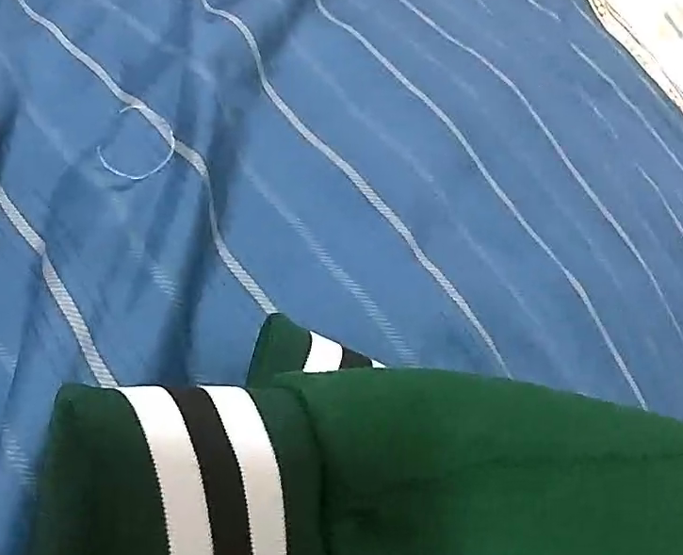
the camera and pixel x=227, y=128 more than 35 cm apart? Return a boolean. False
